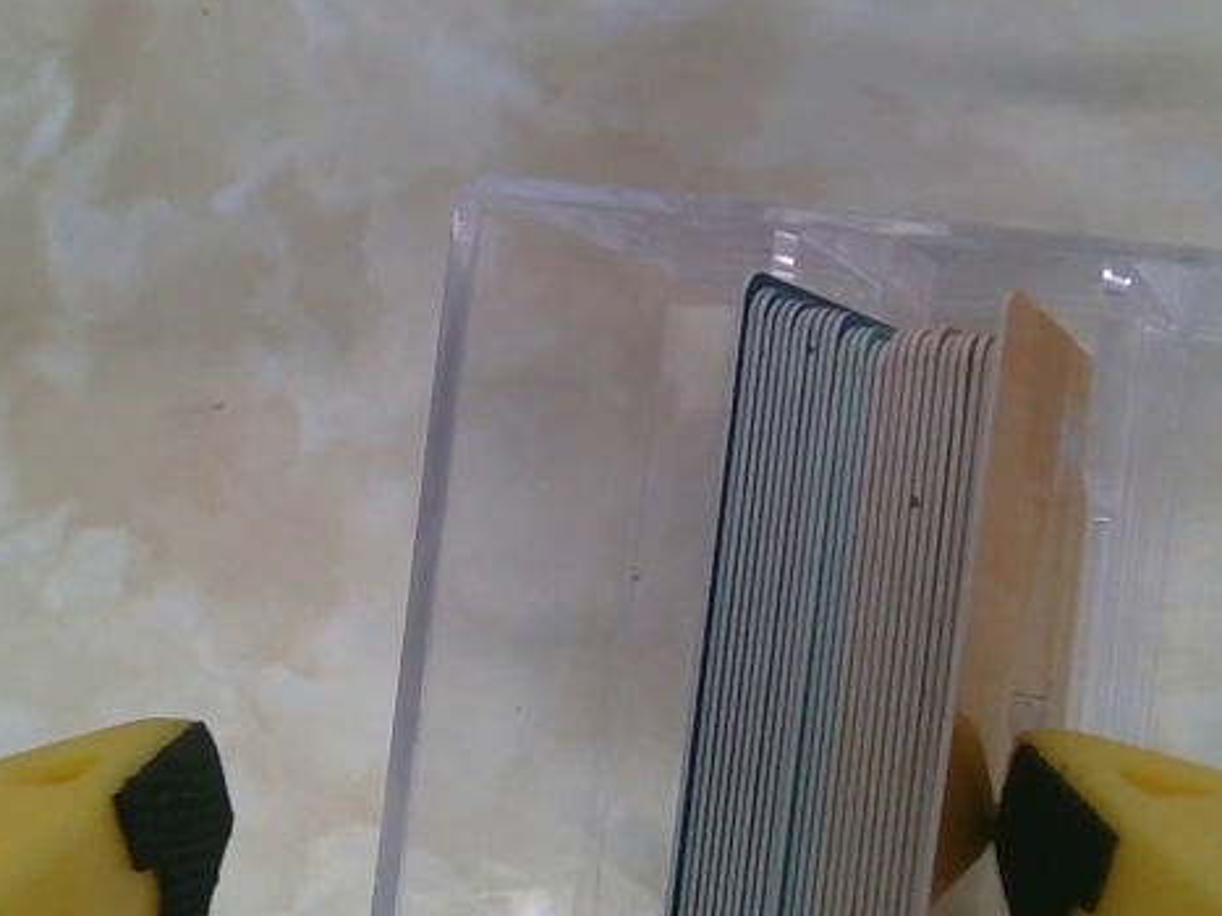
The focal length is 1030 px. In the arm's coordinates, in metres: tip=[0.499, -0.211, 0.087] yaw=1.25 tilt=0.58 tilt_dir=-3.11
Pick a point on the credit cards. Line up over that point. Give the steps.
Credit cards: at (828, 655)
Where the gripper would land: (705, 660)
Offset right in the picture ≈ 0.019 m
Offset up in the picture ≈ 0.012 m
Picture right, in the arm's axes = (cos(yaw), sin(yaw)) = (cos(1.25), sin(1.25)) = (0.315, 0.949)
Picture up, in the arm's axes = (-sin(yaw), cos(yaw)) = (-0.949, 0.315)
Move = offset right × picture right + offset up × picture up = 0.019 × (0.315, 0.949) + 0.012 × (-0.949, 0.315) = (-0.005, 0.022) m
Target = tip + move = (0.499, -0.211) + (-0.005, 0.022) = (0.494, -0.189) m
Length of the move = √((-0.005)² + 0.022²) = 0.023 m
Already lined up (within 0.02 m)? 0.023 ≥ 0.02, so no
